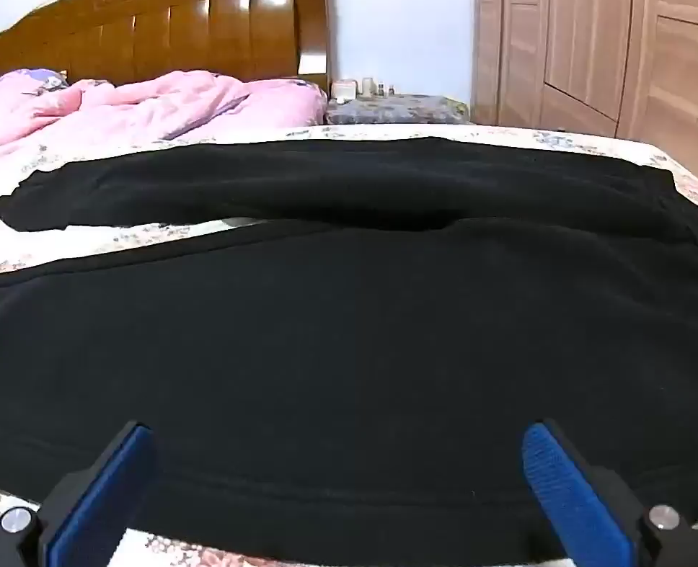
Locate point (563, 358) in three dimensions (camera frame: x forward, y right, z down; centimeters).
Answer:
(22.0, 11.7, 4.0)

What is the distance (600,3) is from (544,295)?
0.79m

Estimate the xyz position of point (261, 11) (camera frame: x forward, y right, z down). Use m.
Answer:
(1.468, -0.332, -1.060)

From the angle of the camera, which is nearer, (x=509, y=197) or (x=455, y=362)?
(x=455, y=362)

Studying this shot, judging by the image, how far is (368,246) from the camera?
1.031 feet

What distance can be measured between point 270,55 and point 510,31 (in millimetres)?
887

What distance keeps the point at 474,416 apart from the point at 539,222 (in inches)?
6.67

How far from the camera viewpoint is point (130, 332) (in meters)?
0.26

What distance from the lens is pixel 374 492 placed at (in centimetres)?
17.2

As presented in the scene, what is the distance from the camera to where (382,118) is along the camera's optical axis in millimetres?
1464

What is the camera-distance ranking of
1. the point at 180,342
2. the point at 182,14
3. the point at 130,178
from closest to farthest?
1. the point at 180,342
2. the point at 130,178
3. the point at 182,14

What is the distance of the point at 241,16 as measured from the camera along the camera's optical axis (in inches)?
57.96

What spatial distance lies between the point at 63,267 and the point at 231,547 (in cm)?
28.2

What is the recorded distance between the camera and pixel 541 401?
20.0cm

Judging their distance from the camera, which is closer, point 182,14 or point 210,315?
point 210,315

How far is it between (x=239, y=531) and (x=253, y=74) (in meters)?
1.71

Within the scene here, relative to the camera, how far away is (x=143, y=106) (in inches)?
43.48

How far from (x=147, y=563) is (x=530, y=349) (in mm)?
219

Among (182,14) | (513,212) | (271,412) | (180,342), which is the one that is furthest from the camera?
(182,14)

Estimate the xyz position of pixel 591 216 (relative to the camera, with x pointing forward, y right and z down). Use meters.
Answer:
(0.309, 0.190, -0.054)

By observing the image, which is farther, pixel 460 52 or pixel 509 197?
pixel 460 52

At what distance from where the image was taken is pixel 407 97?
5.595 feet

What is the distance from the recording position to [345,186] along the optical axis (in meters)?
0.34
